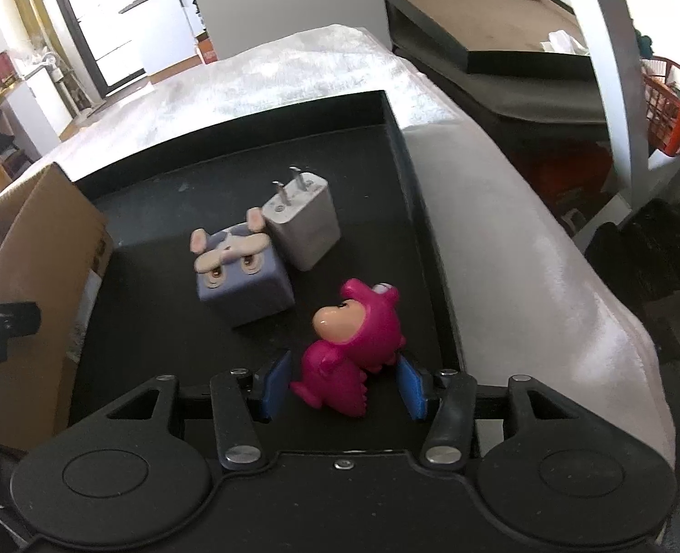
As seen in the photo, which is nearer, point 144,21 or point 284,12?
point 284,12

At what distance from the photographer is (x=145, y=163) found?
27.7cm

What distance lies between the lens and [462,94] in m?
0.345

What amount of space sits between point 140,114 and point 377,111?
453mm

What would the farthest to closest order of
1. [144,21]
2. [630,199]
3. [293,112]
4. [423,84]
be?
[144,21], [630,199], [423,84], [293,112]

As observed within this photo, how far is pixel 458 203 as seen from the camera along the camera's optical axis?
202 millimetres

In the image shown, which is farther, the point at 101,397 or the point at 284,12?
the point at 284,12

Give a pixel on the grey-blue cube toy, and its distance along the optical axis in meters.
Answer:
(243,279), 0.158 meters

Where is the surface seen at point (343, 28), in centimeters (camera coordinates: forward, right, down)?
(47.5, 0.4, -42.8)

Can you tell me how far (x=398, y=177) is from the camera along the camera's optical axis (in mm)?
228

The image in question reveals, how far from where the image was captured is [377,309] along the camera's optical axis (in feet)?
0.416

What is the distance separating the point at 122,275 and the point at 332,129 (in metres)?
0.208

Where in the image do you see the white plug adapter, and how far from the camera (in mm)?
[305, 227], 176 mm

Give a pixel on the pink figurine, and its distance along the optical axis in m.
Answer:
(358, 343), 0.124 m

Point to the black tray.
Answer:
(390, 125)

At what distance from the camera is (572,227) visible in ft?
1.516

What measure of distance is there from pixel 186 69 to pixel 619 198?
8.967ft

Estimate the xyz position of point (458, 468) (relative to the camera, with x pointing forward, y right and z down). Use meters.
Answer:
(0.052, 0.021, 0.035)

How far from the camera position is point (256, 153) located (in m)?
0.272

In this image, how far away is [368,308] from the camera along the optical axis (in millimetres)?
127

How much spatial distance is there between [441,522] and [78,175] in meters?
0.581
